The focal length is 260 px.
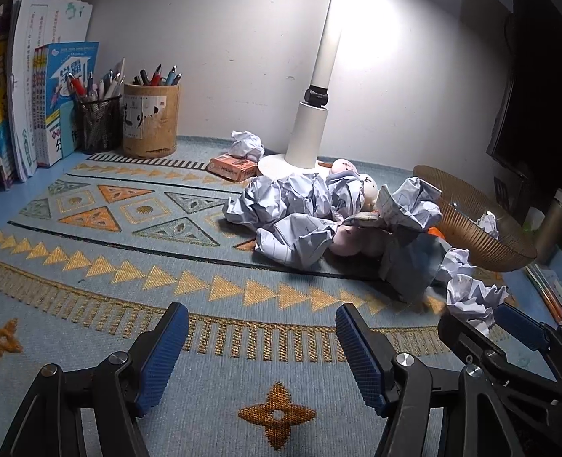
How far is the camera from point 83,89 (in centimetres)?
29.8

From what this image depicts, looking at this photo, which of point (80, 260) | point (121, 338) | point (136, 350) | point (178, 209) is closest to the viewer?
point (136, 350)

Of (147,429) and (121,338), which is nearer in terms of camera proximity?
(147,429)

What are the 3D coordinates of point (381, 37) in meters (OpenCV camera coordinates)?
(0.188, -0.343, 0.347)

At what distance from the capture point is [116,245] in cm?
20.1

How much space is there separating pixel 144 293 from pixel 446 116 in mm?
593

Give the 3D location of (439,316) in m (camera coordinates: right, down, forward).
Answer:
(0.162, 0.086, 0.215)

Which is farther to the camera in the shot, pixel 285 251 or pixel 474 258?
pixel 474 258

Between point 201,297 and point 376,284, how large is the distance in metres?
0.16

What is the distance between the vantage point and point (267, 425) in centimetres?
11.5

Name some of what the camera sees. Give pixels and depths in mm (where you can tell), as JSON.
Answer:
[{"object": "wooden pen holder", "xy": [150, 122], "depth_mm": 332}, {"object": "mesh pen cup", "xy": [98, 122]}, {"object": "ribbed amber bowl", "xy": [473, 232], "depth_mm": 255}, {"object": "white desk lamp", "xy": [307, 143], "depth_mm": 382}, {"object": "small orange box", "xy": [230, 167], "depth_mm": 346}, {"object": "pink plush toy", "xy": [347, 244], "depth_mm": 237}]

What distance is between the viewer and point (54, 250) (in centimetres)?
17.2

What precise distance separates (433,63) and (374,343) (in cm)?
53.6

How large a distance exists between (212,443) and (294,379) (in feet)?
0.22

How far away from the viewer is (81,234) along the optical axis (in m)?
0.20

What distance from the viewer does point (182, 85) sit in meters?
0.38

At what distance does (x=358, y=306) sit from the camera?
0.21 m

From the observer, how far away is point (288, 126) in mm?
441
